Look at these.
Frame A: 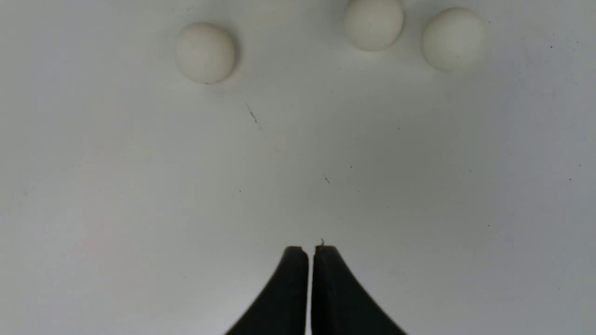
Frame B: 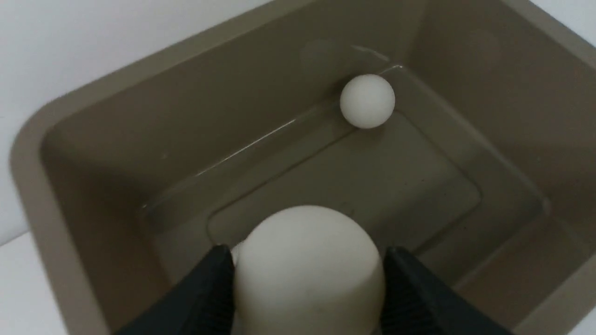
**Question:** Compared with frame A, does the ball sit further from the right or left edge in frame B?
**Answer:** left

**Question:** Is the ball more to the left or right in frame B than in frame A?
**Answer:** right

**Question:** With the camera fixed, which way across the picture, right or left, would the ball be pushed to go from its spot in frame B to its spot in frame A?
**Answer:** left

